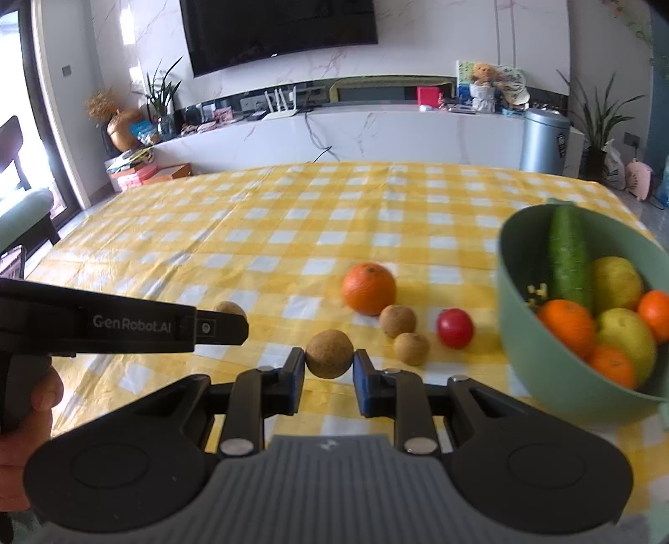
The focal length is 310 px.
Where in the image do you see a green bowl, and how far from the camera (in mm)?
(544, 377), 138 mm

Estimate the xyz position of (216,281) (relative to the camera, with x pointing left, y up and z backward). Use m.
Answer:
(0.123, 0.001, -0.326)

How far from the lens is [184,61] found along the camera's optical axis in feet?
5.397

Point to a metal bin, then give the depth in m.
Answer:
(544, 138), 1.121 m

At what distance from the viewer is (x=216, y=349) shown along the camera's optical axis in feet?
0.826

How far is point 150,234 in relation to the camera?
1.469ft

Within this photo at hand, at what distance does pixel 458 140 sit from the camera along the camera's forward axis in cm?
147.9

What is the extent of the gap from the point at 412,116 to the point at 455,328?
1.586 metres

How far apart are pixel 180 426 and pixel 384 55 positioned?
6.506 ft

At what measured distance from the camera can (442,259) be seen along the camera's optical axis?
1.008 ft

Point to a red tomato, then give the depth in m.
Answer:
(455,327), 0.216 m

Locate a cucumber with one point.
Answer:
(569, 255)

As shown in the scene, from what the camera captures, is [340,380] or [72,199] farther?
[72,199]

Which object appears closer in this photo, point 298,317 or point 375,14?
point 298,317

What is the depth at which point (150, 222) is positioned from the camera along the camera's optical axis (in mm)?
484

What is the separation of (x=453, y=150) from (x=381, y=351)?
64.34 inches

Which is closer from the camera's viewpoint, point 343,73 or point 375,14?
point 375,14

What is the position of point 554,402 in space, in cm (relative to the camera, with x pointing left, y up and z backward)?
(-13.4, -7.2, -14.1)

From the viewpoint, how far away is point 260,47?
1.471 metres

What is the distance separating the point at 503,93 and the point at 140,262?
191.6 cm

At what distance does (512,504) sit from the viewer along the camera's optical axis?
36mm
